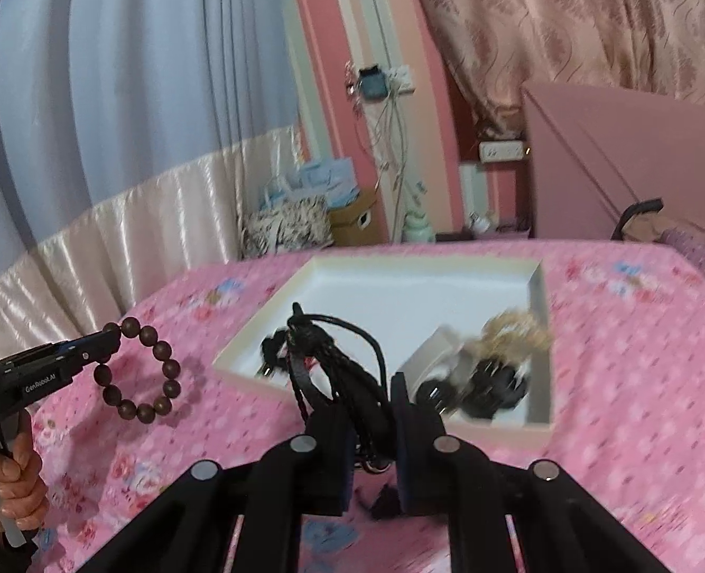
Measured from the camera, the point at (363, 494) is 7.9 in away.
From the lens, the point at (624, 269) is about 12.8 in away.
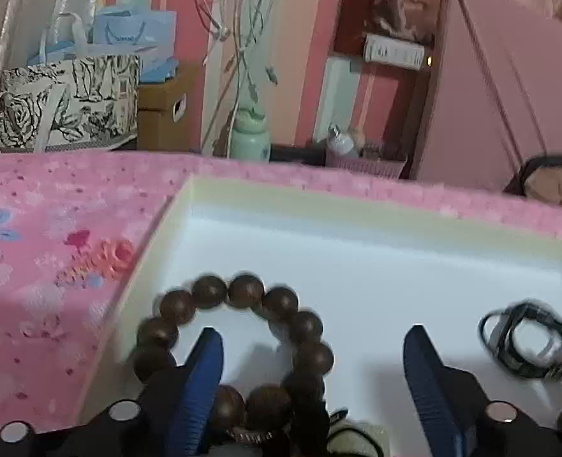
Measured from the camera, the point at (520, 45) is 29.9 in away.
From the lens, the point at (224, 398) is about 5.4 in away.
